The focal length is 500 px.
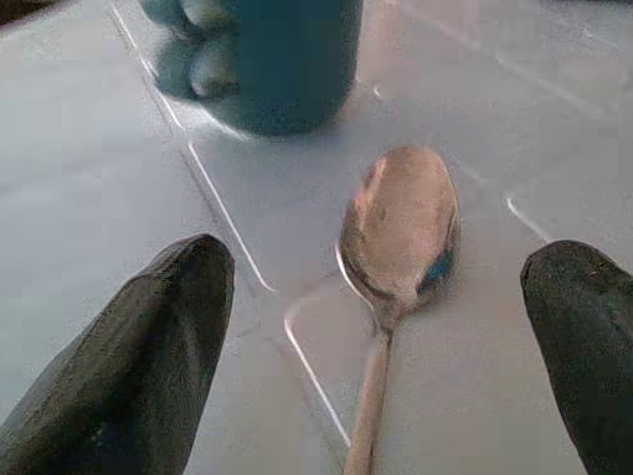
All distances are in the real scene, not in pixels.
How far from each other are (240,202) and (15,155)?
104 millimetres

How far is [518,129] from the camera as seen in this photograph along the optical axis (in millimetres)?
245

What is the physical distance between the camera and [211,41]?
183 millimetres

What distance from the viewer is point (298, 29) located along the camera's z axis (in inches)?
7.09

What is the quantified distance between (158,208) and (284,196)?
0.156 ft

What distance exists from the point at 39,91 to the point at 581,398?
11.26 inches

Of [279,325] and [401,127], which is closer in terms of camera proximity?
[279,325]

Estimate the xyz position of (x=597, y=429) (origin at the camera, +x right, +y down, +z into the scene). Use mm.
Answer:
(43, 29, 74)

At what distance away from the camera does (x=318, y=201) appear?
0.638ft

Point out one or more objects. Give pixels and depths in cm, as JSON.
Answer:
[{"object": "mug", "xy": [271, 27], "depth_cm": 17.8}, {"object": "spoon", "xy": [390, 263], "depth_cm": 15.5}]

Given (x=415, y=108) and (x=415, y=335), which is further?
(x=415, y=108)

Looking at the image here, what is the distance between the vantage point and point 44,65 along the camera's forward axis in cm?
29.6

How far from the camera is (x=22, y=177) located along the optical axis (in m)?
0.20

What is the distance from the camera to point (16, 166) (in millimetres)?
210

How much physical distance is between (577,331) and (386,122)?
7.16 inches

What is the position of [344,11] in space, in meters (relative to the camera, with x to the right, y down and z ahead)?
(0.011, -0.086, 0.188)

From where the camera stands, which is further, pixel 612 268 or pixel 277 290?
pixel 277 290

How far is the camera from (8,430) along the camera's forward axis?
5.8 cm
